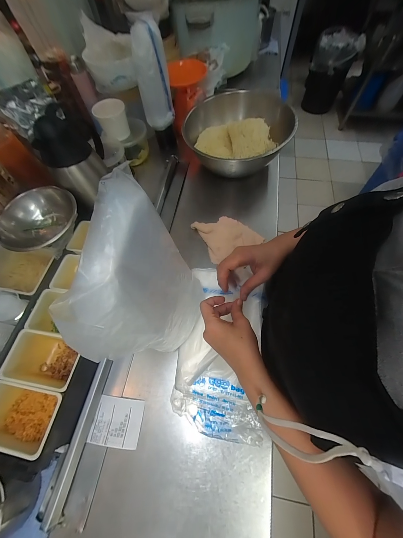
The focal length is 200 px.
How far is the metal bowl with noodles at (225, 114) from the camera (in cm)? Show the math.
Edge pixels: (181, 128), (297, 128)
Physical size: about 35.5 cm
Apparent size = 297 - 181 = 116 px
Distance = focal length * physical size / apparent size = 200 * 35.5 / 116 = 61.2 cm
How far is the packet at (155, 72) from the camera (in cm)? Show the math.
Edge pixels: (140, 13), (161, 130)
Physical size: about 34.3 cm
Apparent size = sqrt((161 - 140)^2 + (130 - 13)^2) = 119 px
Distance = focal length * physical size / apparent size = 200 * 34.3 / 119 = 57.6 cm
